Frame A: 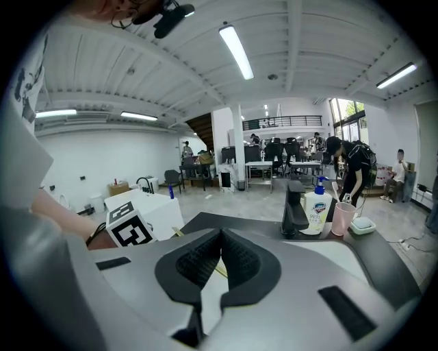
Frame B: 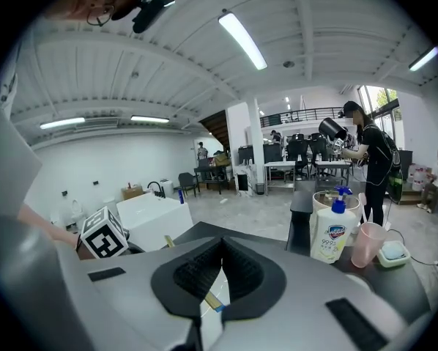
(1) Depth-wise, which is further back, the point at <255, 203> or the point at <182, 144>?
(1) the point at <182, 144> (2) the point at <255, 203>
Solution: 1
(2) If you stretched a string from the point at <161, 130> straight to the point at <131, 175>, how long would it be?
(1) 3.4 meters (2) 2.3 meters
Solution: 2
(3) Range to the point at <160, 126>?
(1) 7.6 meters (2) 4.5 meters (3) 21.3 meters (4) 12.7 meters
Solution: 2
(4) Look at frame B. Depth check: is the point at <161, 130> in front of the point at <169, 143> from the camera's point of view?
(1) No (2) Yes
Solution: 2
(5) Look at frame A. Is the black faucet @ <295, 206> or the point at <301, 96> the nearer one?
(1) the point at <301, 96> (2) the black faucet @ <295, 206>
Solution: 2
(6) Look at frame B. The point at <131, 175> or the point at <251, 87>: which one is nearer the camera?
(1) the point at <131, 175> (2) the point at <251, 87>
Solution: 2
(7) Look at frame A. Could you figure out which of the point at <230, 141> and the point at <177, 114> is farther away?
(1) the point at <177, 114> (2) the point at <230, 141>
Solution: 2
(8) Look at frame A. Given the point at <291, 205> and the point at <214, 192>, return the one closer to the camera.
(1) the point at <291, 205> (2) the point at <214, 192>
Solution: 1
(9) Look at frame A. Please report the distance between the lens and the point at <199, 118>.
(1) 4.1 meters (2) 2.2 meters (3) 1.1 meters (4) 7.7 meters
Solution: 1
